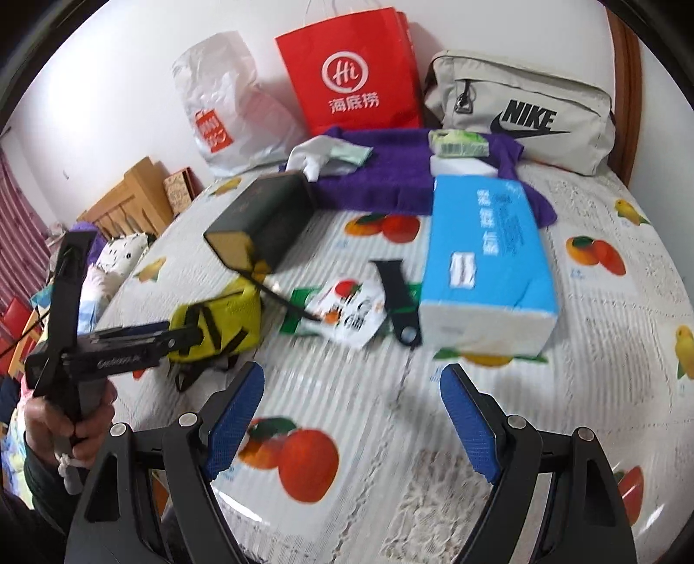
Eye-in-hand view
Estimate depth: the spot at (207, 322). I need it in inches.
8.4 inches
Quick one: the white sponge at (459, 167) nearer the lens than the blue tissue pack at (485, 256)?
no
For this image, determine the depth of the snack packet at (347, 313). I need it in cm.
20.8 centimeters
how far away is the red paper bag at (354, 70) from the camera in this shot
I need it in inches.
13.6 inches
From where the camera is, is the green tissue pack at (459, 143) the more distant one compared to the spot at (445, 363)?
yes
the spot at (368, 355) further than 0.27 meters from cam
no
